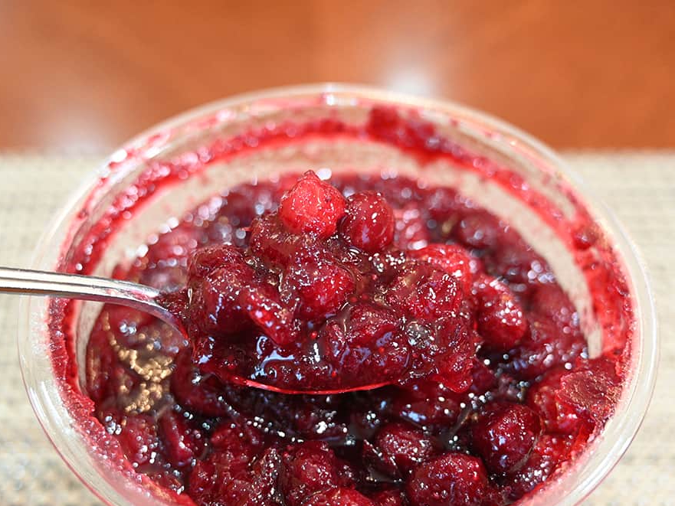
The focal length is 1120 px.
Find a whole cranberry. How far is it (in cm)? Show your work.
Pixel: (367, 344)
Edge pixels: (322, 329), (408, 358)
Apparent size = √((408 - 322)² + (358 - 329)²) = 91 px
Actual size ≈ 1.5 cm
Distance from the camera = focal length · actual size / apparent size = 1120 · 1.5 / 91 = 18.5 cm
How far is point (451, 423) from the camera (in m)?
0.203
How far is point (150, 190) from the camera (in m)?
0.237
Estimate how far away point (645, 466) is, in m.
0.242
